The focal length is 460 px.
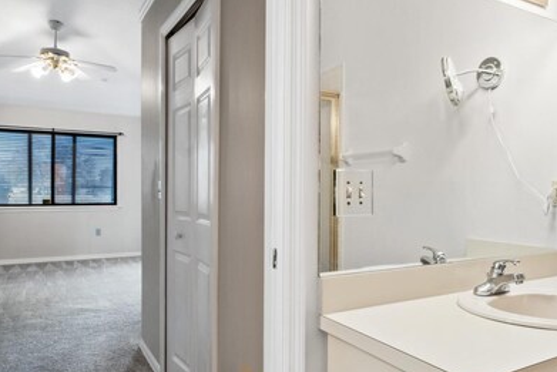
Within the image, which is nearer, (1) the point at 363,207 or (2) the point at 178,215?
(1) the point at 363,207

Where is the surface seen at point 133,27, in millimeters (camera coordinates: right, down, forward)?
(-1138, -1261, 3834)

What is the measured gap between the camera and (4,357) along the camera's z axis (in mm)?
3168

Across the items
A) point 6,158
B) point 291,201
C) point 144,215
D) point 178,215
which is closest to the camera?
point 291,201

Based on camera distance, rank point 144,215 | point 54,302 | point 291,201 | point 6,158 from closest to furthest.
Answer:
point 291,201 < point 144,215 < point 54,302 < point 6,158

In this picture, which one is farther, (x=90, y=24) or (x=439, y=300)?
(x=90, y=24)

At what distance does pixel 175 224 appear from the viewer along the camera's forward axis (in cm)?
270

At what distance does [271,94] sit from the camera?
1328mm

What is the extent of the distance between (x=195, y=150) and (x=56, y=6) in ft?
6.25

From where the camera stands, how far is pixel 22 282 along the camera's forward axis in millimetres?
5613

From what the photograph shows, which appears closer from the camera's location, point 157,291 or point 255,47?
point 255,47

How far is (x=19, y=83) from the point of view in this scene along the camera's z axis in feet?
18.7

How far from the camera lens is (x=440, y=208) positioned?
4.91ft

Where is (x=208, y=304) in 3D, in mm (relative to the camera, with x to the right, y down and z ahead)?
(-308, 538, 2130)

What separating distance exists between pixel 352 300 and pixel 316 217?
255 millimetres

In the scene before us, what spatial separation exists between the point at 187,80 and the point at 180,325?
133 centimetres

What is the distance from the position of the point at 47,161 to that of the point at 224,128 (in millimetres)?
6123

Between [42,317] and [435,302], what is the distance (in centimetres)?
380

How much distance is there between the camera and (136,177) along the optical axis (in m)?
7.85

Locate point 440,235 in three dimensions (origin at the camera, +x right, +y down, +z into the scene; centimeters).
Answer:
(55, 17, 148)

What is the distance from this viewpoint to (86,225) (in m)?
7.44

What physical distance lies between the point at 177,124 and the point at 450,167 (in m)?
1.70

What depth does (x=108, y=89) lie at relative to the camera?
5.80 meters
